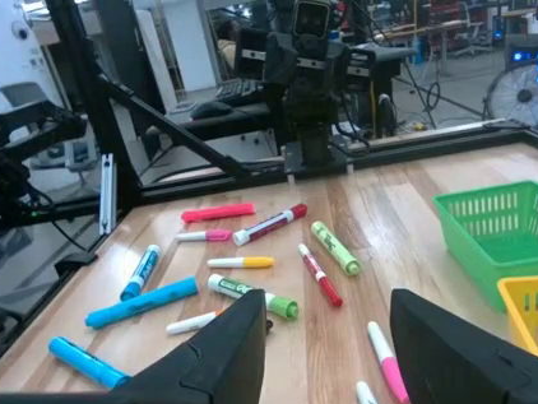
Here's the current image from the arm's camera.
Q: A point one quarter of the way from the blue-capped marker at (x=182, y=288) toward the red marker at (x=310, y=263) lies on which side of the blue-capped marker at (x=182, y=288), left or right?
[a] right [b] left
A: [a] right
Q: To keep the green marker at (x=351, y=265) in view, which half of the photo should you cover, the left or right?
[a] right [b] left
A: [b] left
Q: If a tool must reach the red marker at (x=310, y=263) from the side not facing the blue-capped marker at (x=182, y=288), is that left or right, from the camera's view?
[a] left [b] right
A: [b] right
